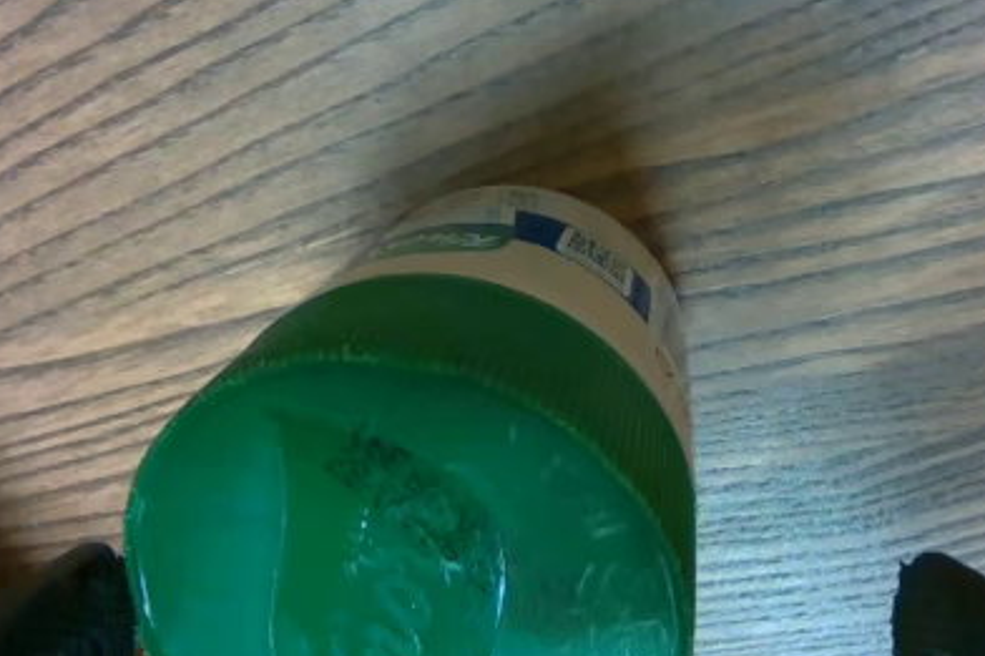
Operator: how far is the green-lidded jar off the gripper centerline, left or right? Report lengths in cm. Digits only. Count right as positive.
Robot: -1.2
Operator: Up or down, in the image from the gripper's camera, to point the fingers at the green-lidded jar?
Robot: up
